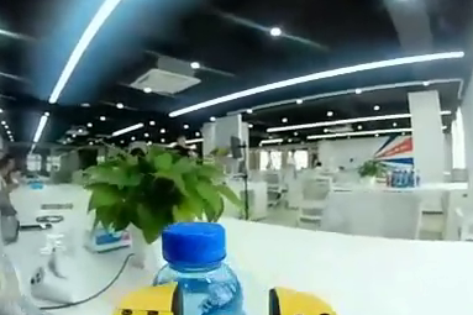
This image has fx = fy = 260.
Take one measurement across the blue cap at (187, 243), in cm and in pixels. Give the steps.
Physical span: about 3.8 cm
Edge pixels: (162, 243), (225, 243)
Span in pixels = 225 - 162 = 63 px
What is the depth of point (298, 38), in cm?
308.2
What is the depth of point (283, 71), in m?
3.87
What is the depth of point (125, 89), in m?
4.36
